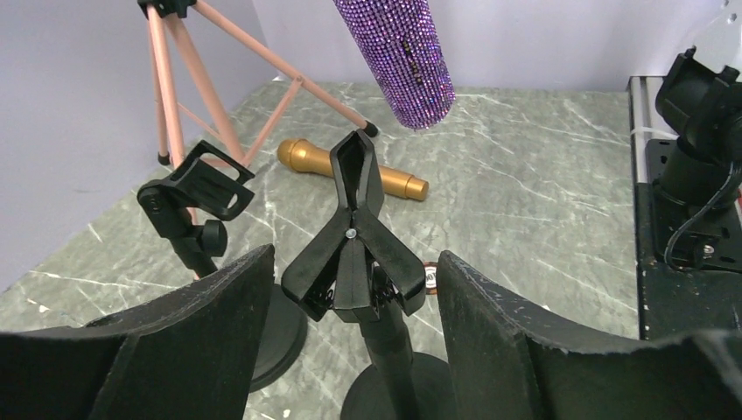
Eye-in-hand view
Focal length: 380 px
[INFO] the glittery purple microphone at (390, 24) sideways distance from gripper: Right: 0.6 inches.
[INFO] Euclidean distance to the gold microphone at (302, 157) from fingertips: 16.1 inches.
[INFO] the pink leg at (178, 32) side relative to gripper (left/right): Left.
